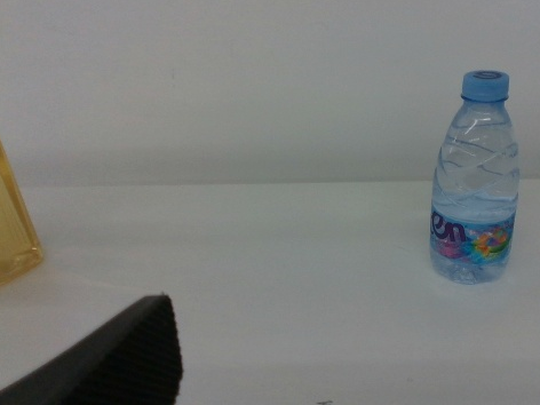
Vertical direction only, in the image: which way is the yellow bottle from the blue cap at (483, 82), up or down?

down

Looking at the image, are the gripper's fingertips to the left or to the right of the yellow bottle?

right

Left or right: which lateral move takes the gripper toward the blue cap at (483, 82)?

right

